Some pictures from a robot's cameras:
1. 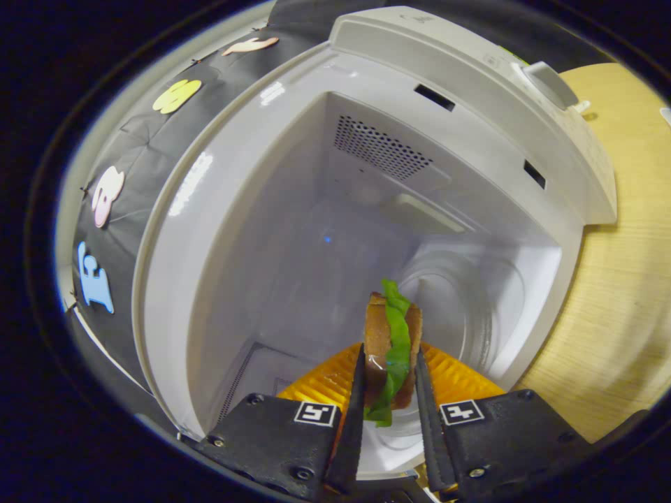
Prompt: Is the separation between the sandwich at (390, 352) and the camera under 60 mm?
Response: No

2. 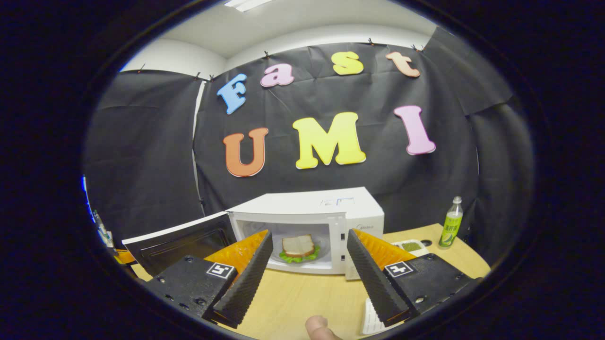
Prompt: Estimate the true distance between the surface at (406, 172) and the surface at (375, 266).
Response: Just about 697 mm.

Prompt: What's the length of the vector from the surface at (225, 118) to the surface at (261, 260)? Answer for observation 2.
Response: 1002 mm or so.

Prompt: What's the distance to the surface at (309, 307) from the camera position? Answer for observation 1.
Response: Roughly 325 mm from the viewpoint.

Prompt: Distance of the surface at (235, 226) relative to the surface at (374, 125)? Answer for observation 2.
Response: Best guess: 772 mm.

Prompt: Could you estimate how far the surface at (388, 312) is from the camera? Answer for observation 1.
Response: The depth is 118 mm.

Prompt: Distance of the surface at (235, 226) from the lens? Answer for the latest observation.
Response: Close to 429 mm.

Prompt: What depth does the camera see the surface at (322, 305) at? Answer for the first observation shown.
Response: The surface at (322, 305) sits about 325 mm away.

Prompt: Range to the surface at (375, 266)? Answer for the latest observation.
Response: About 74 mm.

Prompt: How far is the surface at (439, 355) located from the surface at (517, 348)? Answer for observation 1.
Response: Estimated: 58 mm.

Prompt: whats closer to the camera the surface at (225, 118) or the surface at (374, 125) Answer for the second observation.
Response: The surface at (374, 125).

